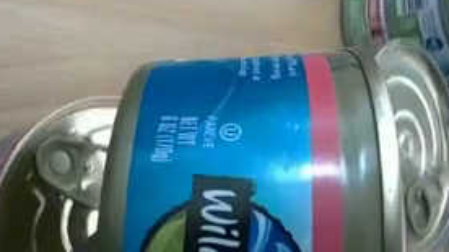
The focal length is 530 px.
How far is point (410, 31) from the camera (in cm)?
30.2
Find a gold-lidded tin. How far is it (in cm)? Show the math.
Position in the image: (414, 78)
Edge pixels: (408, 41), (441, 242)
Size in the image = √((441 − 408)² + (242 − 41)²) = 204 px
Physical size ≈ 8.7 cm
Depth = focal length × physical size ÷ size in the image = 530 × 8.7 ÷ 204 = 22.6 cm
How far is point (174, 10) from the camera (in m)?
0.247
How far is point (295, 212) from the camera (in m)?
0.073
